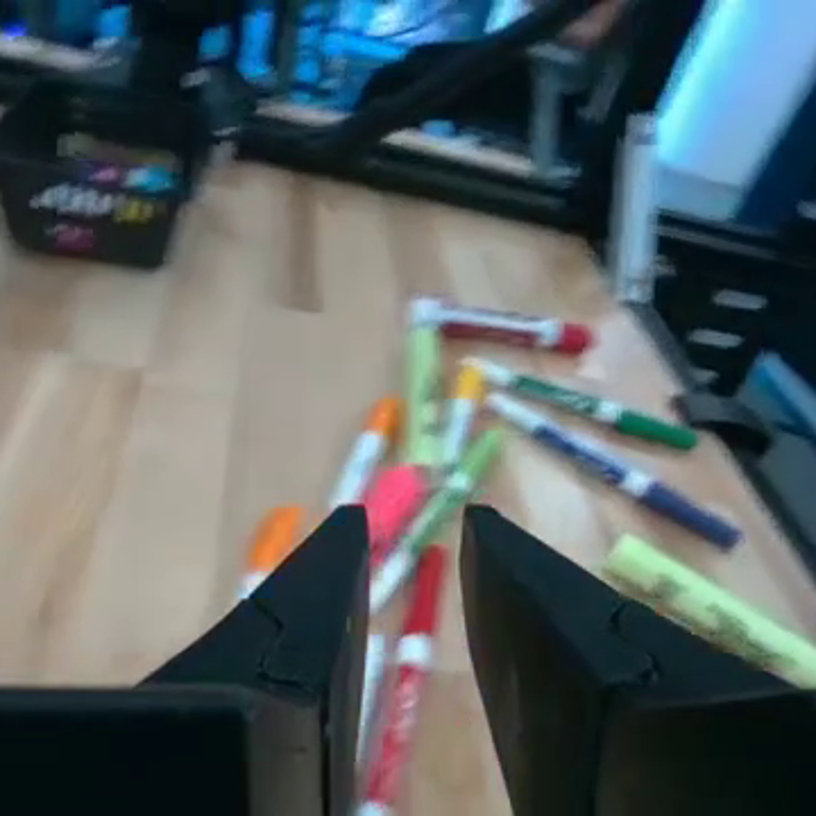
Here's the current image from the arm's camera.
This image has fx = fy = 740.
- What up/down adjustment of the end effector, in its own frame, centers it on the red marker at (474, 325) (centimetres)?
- 4.3 cm down
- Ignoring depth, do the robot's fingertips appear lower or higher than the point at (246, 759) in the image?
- higher
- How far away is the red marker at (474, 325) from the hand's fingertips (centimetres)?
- 33.7 cm
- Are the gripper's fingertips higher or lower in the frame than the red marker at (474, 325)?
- lower
